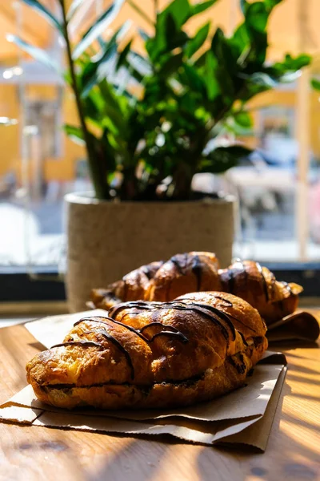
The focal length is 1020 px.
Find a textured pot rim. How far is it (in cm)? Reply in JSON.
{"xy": [93, 200], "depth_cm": 104.8}
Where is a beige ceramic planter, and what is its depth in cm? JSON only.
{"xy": [138, 237], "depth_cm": 101.0}
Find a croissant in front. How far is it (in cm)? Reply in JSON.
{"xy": [154, 355], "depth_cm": 67.4}
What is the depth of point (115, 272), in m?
1.014
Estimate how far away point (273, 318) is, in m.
0.828
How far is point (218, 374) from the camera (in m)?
0.679
